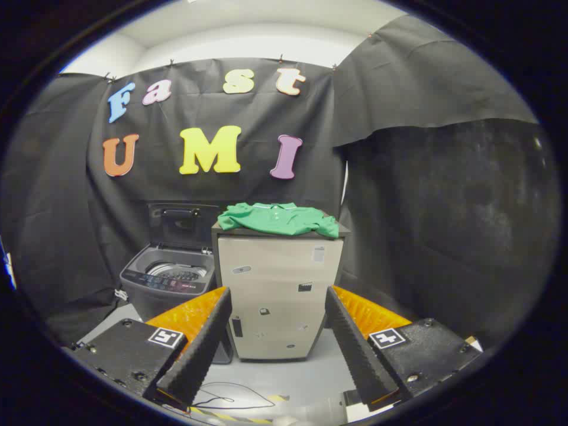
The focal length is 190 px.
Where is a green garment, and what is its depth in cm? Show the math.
Pixel: (283, 219)
Edges: (220, 214), (336, 222)
Size in the image = √((336 − 220)² + (222 − 214)²) = 116 px
True size ≈ 33.9 cm
Depth = focal length × true size ÷ size in the image = 190 × 33.9 ÷ 116 = 55.5 cm
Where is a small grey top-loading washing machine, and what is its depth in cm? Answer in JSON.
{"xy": [167, 274], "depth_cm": 72.8}
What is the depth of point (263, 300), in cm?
56.8
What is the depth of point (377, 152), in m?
0.755
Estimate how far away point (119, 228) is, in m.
1.024
